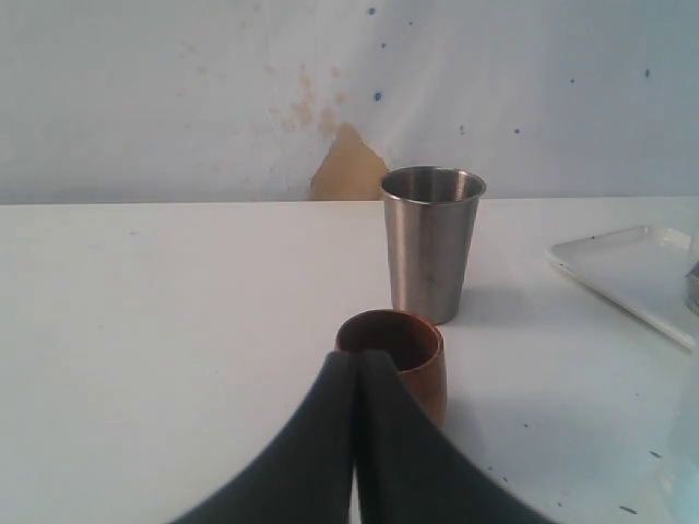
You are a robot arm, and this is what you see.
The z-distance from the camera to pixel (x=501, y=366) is 42.8 cm.
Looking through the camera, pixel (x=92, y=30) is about 64.9 cm away.
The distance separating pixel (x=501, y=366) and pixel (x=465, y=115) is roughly 38.6 cm.
